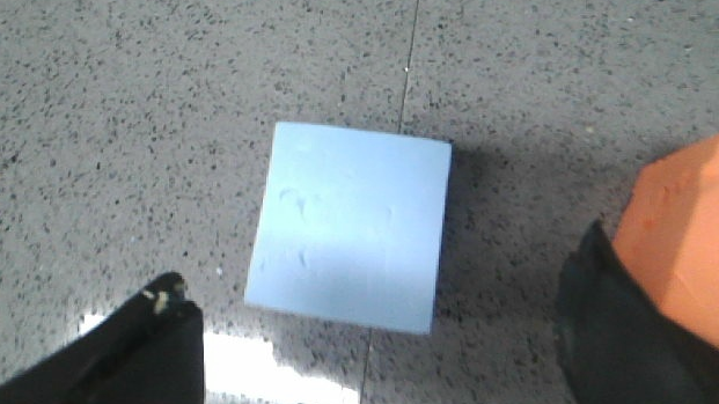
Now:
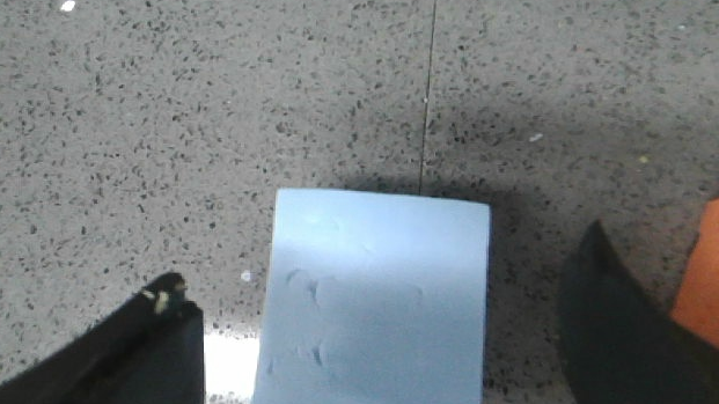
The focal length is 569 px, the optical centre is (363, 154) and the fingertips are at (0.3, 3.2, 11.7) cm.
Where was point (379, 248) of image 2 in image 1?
[358, 175]
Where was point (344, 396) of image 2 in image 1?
[322, 291]
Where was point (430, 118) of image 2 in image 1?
[409, 85]
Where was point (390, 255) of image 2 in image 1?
[367, 181]
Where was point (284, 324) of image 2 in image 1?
[275, 232]
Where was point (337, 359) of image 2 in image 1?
[318, 261]
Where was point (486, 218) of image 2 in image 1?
[448, 154]
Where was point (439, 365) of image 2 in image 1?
[402, 268]
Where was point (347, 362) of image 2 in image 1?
[326, 264]
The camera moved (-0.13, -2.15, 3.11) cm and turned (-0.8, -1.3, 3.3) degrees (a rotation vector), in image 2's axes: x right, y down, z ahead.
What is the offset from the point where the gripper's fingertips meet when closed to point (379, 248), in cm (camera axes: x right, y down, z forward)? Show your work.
Same point in image 1: (358, 175)
Lens distortion: small
Corrected for the turn = (358, 175) rotated by (0.8, 1.3, -3.3) degrees = (372, 167)
Disparity in y = 167 - 248 = -81 px
Pixels from centre = 167 - 154 = 13 px
Depth = (focal length * move down - pixels from centre * move ahead) / disparity = (569 * (-2.15) - 13 * 3.11) / (-81) = (-1223.35 - 40.43) / (-81) = -1263.78 / (-81) = 15.6 cm
Right of the camera = (x - centre x) * depth / focal length = (379 - 363) * 15.6 / 569 = 0.4 cm
Down from the camera = (y - centre y) * depth / focal length = (248 - 154) * 15.6 / 569 = 2.6 cm
From the fingertips = (right, down, depth) - fingertips = (0.4, 2.6, 15.6) - (0.3, 3.2, 11.7) = (0.1, -0.6, 3.9) cm
Between the fingers? no
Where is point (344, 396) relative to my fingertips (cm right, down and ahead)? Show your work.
Same point in image 1: (322, 291)
Lens distortion: small
Corrected for the turn = (322, 291) rotated by (0.8, 1.3, -3.3) degrees = (343, 284)
Disparity in y = 284 - 396 = -112 px
Pixels from centre = 284 - 154 = 130 px
Depth = (focal length * move down - pixels from centre * move ahead) / disparity = (569 * (-2.15) - 130 * 3.11) / (-112) = (-1223.35 - 404.3) / (-112) = -1627.65 / (-112) = 14.5 cm
Right of the camera = (x - centre x) * depth / focal length = (344 - 363) * 14.5 / 569 = -0.5 cm
Down from the camera = (y - centre y) * depth / focal length = (396 - 154) * 14.5 / 569 = 6.2 cm
From the fingertips = (right, down, depth) - fingertips = (-0.5, 6.2, 14.5) - (0.3, 3.2, 11.7) = (-0.8, 3.0, 2.8) cm
Between the fingers? no
